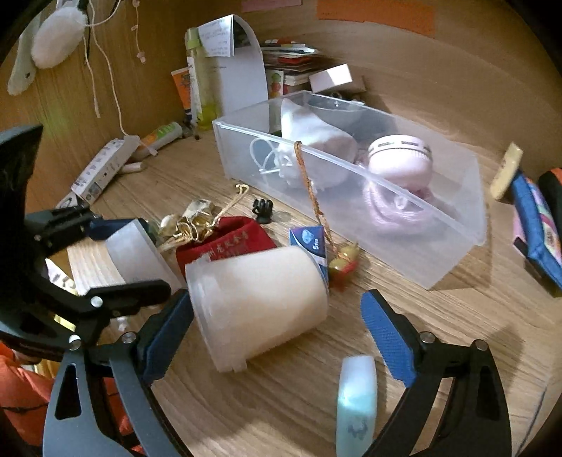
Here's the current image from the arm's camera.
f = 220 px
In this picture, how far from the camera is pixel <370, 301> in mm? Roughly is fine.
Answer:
About 99 millimeters
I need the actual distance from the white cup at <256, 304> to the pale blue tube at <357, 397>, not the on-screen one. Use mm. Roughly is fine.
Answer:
About 83 millimeters
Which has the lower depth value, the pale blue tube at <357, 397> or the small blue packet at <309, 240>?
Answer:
The pale blue tube
